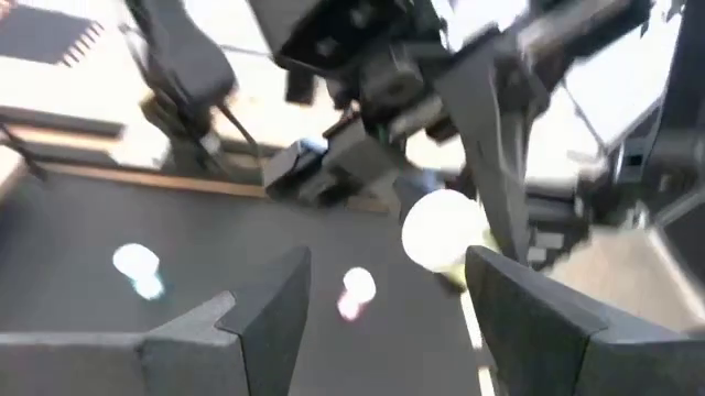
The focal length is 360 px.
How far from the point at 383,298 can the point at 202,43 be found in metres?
0.322

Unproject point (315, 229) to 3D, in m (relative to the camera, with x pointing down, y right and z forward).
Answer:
(0.034, -0.048, 0.432)

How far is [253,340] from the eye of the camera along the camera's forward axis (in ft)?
0.203

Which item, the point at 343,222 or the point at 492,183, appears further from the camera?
the point at 343,222

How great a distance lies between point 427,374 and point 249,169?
1.016ft

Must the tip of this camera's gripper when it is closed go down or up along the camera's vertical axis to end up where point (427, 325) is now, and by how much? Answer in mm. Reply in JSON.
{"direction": "down", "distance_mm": 116}

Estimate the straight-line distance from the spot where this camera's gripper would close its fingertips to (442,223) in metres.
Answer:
0.032

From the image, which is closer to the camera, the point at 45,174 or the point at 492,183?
the point at 492,183

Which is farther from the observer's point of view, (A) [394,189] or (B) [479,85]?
(A) [394,189]

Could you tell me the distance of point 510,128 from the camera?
4.73 inches

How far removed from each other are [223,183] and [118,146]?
0.130 meters

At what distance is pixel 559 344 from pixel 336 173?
143mm

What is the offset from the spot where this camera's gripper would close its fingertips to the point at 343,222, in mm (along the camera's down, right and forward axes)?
(8, -25, 336)

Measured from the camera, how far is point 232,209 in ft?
1.389

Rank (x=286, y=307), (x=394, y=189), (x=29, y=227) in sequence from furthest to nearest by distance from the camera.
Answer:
(x=29, y=227)
(x=394, y=189)
(x=286, y=307)

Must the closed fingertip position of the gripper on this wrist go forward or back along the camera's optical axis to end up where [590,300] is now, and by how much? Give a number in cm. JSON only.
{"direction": "back", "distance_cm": 4.0}

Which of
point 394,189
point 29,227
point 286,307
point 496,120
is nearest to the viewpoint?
point 286,307

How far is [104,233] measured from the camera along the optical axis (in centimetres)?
37.3

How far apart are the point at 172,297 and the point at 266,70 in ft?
1.273

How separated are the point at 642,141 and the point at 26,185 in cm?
70.2

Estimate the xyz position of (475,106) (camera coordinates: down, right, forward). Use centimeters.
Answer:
(-3.2, 4.0, 12.0)

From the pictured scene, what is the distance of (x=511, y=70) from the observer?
0.120 metres

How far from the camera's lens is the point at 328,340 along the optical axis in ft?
1.165

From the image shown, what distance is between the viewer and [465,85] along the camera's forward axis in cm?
12.2

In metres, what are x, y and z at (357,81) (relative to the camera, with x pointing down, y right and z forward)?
(-0.052, 0.001, 0.155)

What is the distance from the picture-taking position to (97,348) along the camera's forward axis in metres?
0.034

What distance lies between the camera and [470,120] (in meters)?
0.121
